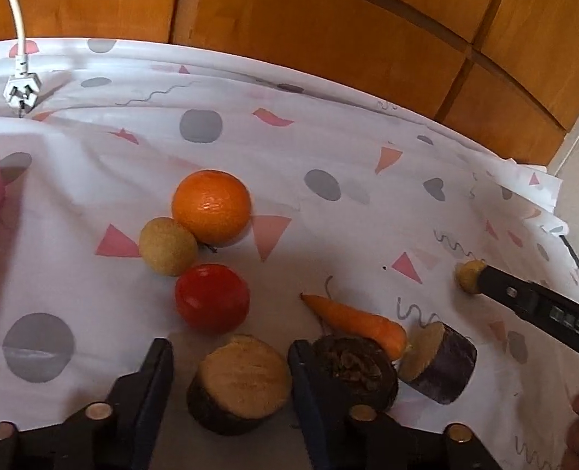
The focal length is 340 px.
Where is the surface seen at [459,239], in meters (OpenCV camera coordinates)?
(0.160, 0.001, 0.286)

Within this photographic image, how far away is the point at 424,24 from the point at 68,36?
437mm

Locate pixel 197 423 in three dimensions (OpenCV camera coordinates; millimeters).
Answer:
(-31, 67, 103)

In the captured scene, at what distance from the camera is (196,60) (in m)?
0.313

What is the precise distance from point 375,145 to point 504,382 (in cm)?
21.5

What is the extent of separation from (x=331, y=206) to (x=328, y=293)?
0.080 meters

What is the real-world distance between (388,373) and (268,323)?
5.8 cm

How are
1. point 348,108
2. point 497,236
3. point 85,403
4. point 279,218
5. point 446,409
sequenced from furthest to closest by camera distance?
point 348,108 > point 497,236 > point 279,218 > point 446,409 > point 85,403

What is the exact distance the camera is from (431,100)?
0.439 metres

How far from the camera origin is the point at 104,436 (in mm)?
60

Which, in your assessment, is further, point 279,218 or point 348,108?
point 348,108

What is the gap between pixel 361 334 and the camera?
0.495ft

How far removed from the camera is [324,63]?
0.377 m

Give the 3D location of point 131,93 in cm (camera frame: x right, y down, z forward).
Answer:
(-13.3, -12.9, 25.5)

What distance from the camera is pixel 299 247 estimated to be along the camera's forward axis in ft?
0.637

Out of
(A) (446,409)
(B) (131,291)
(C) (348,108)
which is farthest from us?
(C) (348,108)

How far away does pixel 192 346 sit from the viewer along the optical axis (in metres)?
0.125

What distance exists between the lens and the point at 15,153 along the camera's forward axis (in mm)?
148

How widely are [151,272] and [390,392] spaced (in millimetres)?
117

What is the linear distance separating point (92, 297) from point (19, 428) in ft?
0.207

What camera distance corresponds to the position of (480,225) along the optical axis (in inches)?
12.80

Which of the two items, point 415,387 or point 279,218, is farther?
point 279,218

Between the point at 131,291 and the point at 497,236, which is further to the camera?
the point at 497,236
